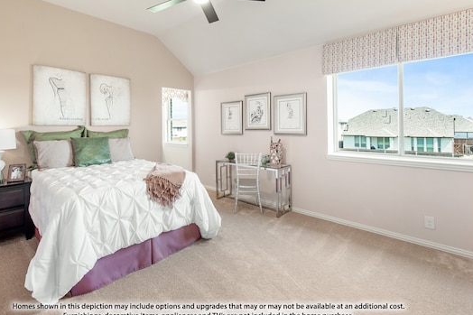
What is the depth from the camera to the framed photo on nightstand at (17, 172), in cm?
294.3
